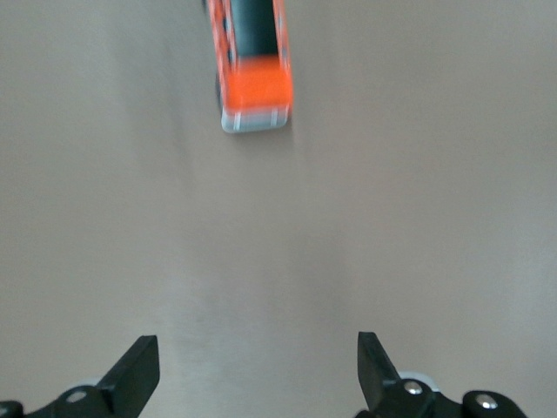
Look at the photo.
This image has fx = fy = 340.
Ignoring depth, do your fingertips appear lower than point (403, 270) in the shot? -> Yes.
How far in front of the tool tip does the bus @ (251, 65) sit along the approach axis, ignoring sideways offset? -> 64 mm.
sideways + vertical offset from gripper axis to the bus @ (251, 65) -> Left 9 mm, up 151 mm.
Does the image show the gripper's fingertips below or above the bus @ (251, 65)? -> Below.
